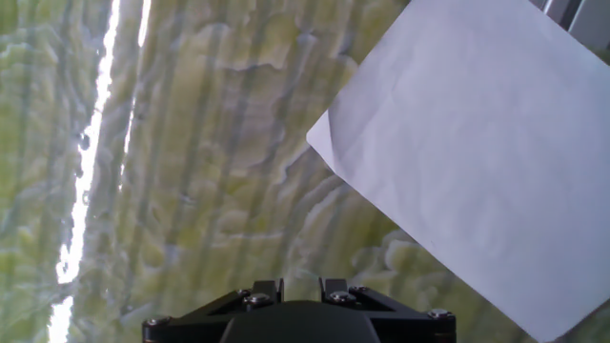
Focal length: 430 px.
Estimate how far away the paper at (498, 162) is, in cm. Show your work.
Actual size ≈ 20.5 cm
Opposite edges: (427, 249), (590, 52)
Size in the image = sqrt((590 - 427)^2 + (249 - 52)^2) = 256 px
Distance from the camera = focal length * actual size / size in the image = 430 * 20.5 / 256 = 34.4 cm
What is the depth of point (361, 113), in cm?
37.9
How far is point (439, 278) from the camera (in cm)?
40.2
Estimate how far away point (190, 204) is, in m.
0.44
